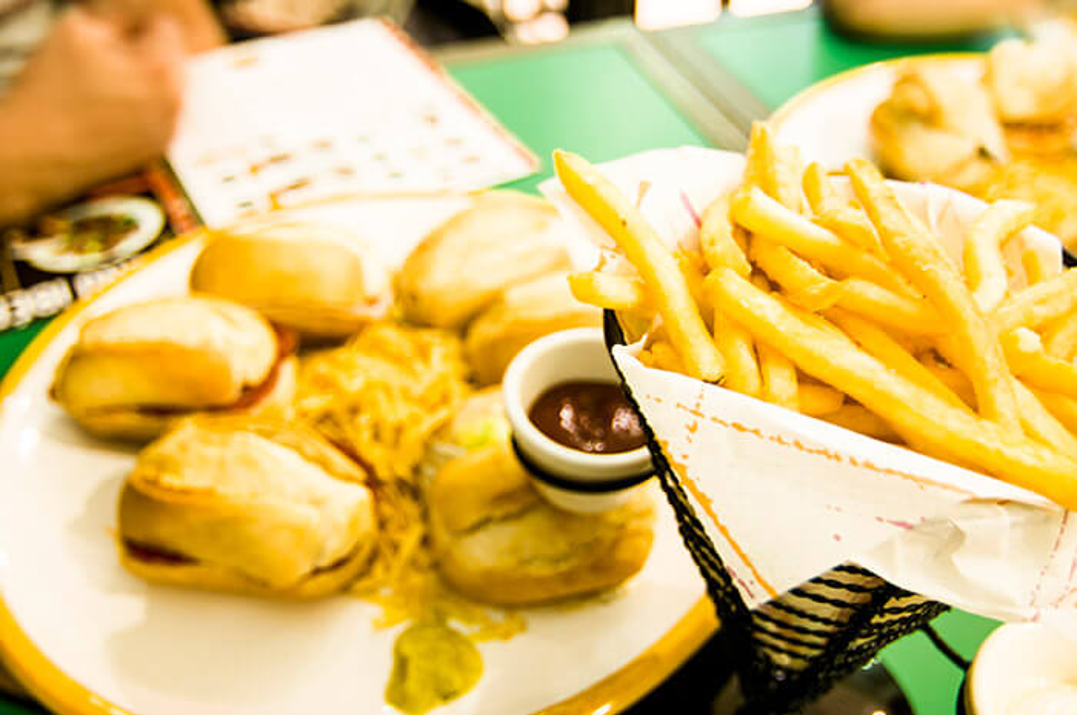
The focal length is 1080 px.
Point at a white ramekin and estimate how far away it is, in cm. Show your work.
Location: (559, 458)
Edge pixels: (540, 339), (596, 511)
Apparent span = √((596 - 540)² + (511 - 339)²) = 181 px
True span ≈ 5.9 cm
Distance = focal length × true span / apparent span = 1080 × 5.9 / 181 = 35.2 cm
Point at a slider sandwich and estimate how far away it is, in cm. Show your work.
Location: (245, 509)
Edge pixels: (122, 500), (374, 522)
Apparent span = √((374 - 122)² + (522 - 500)²) = 253 px
True span ≈ 8.6 cm
Distance = focal length × true span / apparent span = 1080 × 8.6 / 253 = 36.7 cm
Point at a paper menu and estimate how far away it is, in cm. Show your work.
Location: (331, 125)
Edge pixels: (177, 128), (503, 128)
Apparent span = 503 - 177 = 326 px
True span ≈ 19.2 cm
Distance = focal length × true span / apparent span = 1080 × 19.2 / 326 = 63.6 cm
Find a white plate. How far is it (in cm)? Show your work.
Location: (850, 108)
Edge pixels: (780, 142), (980, 54)
Apparent span = √((980 - 780)² + (142 - 54)²) = 219 px
True span ≈ 11.8 cm
Distance = focal length × true span / apparent span = 1080 × 11.8 / 219 = 58.2 cm
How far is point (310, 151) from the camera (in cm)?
61.5
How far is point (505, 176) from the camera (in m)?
0.585
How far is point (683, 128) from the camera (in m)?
0.618
